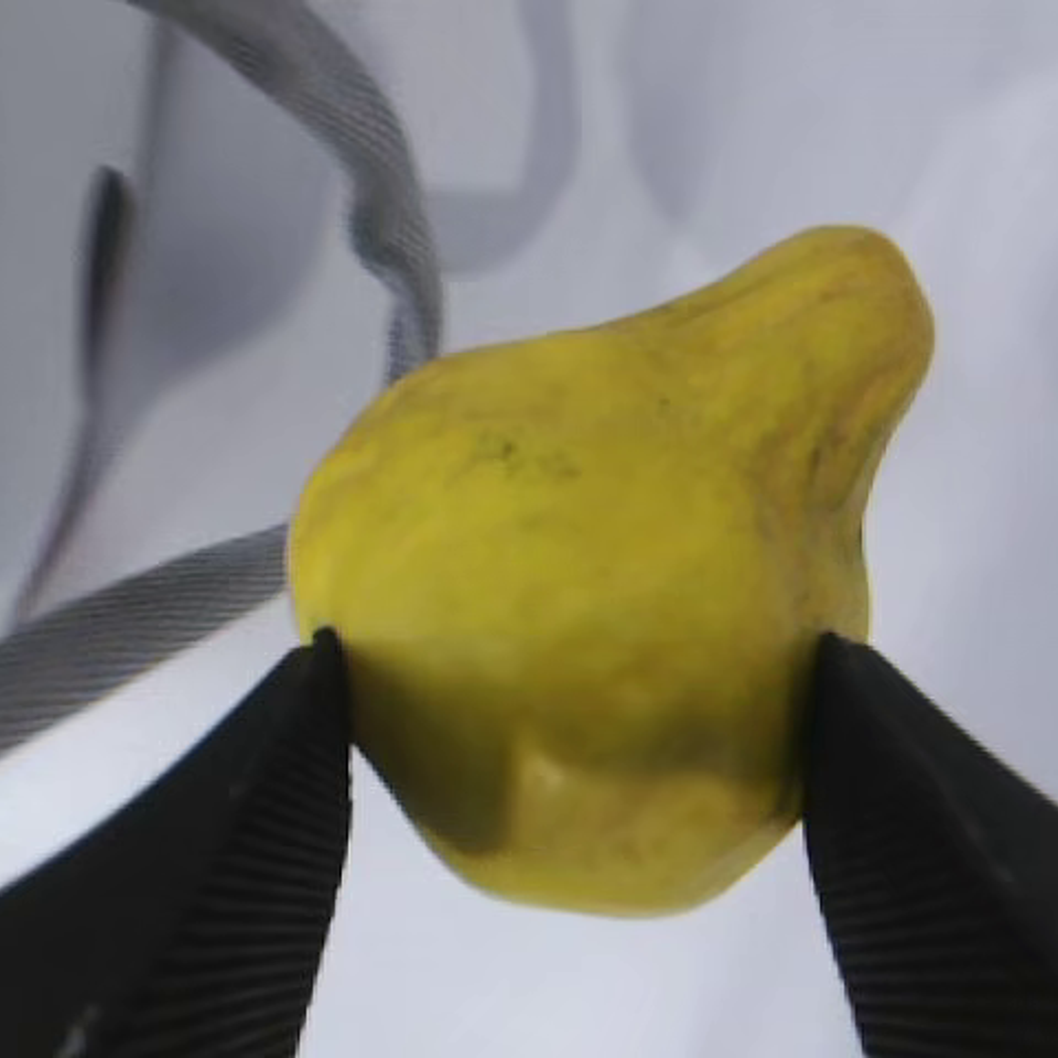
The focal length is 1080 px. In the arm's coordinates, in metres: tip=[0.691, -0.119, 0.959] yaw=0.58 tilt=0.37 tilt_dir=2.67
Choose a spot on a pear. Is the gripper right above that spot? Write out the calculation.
Pear: at (602, 574)
Spot straight below the gripper: (576, 715)
Gap right in the picture ≈ 0.004 m
Gap up in the picture ≈ 0.019 m
Picture right, in the arm's axes = (cos(yaw), sin(yaw)) = (cos(0.58), sin(0.58)) = (0.836, 0.548)
Picture up, in the arm's axes = (-sin(yaw), cos(yaw)) = (-0.548, 0.836)
Move = gap right × picture right + gap up × picture up = 0.004 × (0.836, 0.548) + 0.019 × (-0.548, 0.836) = (-0.007, 0.018) m
Target = tip + move = (0.691, -0.119) + (-0.007, 0.018) = (0.684, -0.101) m
Length of the move = √((-0.007)² + 0.018²) = 0.019 m
Lined up (within 0.02 m)? 0.019 < 0.02, so yes
